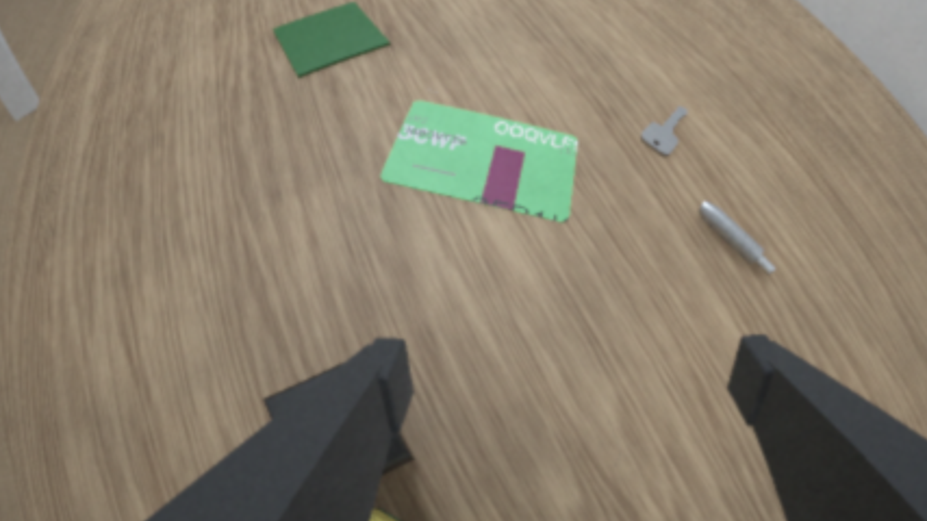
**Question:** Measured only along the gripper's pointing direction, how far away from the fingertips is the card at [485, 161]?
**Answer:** approx. 0.122 metres

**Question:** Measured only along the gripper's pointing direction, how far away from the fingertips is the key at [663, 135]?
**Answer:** approx. 0.160 metres

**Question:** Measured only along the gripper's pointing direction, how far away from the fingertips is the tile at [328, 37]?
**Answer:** approx. 0.173 metres

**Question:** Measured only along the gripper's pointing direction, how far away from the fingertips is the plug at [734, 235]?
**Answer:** approx. 0.110 metres

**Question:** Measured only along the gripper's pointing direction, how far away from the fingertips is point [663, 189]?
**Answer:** approx. 0.133 metres

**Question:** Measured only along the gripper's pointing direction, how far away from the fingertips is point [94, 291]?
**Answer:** approx. 0.030 metres

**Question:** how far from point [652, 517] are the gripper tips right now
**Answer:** approx. 0.090 metres

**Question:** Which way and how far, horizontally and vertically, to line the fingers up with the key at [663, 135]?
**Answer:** 0.062 metres to the right; 0.034 metres up

